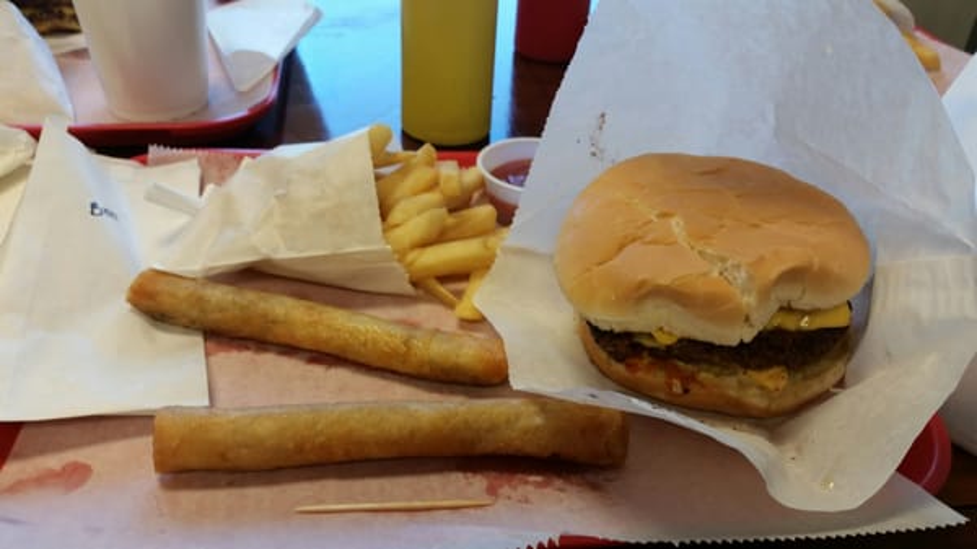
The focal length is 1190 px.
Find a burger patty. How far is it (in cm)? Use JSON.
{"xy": [730, 355], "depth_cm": 44.6}
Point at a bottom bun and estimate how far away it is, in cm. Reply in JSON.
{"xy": [722, 380], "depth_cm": 44.6}
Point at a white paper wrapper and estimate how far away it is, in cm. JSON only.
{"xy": [293, 220], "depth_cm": 53.0}
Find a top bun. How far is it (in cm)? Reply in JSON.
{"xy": [704, 248], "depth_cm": 44.4}
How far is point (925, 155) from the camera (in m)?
0.442
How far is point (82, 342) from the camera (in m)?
0.484
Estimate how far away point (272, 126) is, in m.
0.674
